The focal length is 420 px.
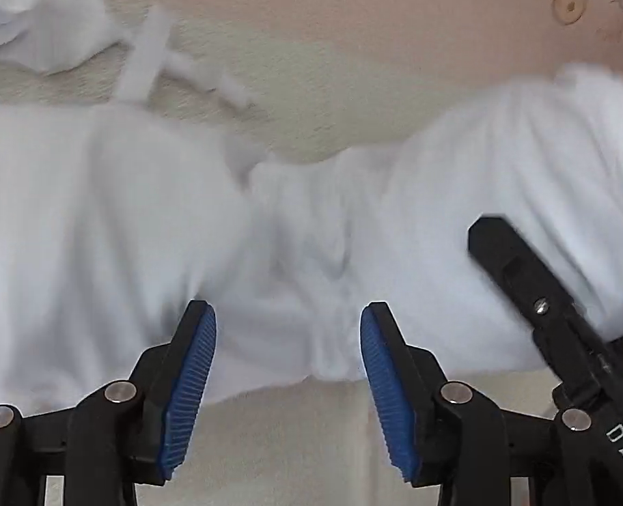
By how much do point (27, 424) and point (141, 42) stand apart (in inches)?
6.05

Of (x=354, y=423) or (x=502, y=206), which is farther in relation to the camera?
(x=354, y=423)

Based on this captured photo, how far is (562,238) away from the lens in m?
0.116

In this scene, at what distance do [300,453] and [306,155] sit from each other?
156 mm

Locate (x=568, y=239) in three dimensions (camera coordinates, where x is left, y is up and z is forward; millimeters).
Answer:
(-81, 2, 115)

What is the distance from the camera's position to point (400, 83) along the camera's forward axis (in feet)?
0.876

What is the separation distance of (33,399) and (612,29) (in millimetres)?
735

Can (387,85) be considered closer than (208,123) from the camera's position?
No

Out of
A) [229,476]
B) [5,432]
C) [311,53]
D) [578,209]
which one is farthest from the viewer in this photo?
[311,53]

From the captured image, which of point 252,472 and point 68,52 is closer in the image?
point 68,52

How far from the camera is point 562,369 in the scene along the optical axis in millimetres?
106

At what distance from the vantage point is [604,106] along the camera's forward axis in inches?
4.62

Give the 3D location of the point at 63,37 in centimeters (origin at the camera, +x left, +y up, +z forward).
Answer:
(9.7, 8.2, 12.8)

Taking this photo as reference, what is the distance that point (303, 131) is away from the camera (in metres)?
0.213

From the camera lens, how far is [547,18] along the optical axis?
17.47 inches

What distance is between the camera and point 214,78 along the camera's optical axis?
0.586 feet

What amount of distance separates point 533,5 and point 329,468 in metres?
0.555

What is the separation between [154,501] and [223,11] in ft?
0.774

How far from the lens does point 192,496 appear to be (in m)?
0.165

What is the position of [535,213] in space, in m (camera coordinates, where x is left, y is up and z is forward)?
(-0.071, 0.011, 0.120)

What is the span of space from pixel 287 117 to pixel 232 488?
0.613ft

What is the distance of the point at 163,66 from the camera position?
161mm

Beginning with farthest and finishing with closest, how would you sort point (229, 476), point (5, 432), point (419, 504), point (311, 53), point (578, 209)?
point (419, 504) > point (311, 53) > point (229, 476) > point (578, 209) > point (5, 432)
